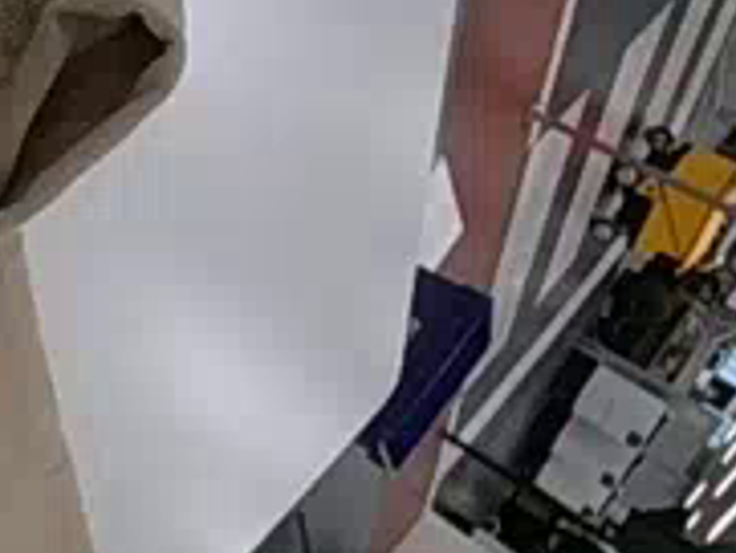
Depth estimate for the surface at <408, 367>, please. 251.9 centimeters
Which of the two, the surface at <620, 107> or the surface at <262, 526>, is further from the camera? the surface at <620, 107>
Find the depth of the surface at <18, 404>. 45.3 centimeters
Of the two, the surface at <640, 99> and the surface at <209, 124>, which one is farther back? the surface at <640, 99>
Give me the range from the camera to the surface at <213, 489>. 76.9 centimeters
